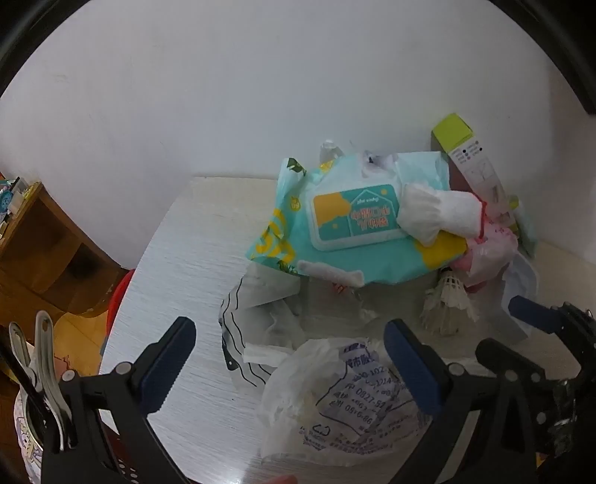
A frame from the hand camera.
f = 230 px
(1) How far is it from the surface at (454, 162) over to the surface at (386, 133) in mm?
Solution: Just about 101 mm.
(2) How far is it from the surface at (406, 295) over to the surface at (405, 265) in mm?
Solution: Just about 61 mm.
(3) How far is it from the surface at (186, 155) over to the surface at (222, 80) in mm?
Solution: Just about 158 mm.
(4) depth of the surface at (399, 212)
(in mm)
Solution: Around 205 mm.
